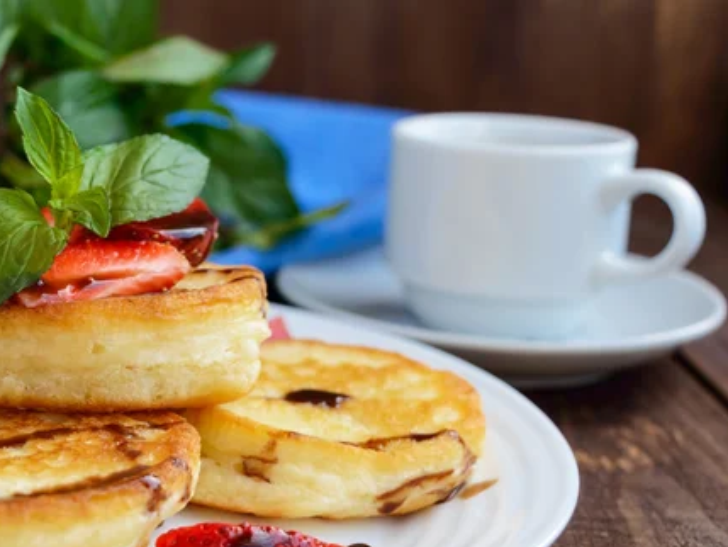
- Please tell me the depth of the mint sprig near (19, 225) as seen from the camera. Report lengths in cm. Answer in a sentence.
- From the viewpoint of this photo, the mint sprig near (19, 225) is 37.6 cm away.
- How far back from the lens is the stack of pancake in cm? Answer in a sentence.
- From where the picture was taken, the stack of pancake is about 36.5 cm away.
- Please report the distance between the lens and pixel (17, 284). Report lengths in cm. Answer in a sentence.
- Relative to the camera, pixel (17, 284) sits at a depth of 37.0 cm.
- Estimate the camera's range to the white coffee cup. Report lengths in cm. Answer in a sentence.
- In camera coordinates, the white coffee cup has a depth of 53.8 cm.
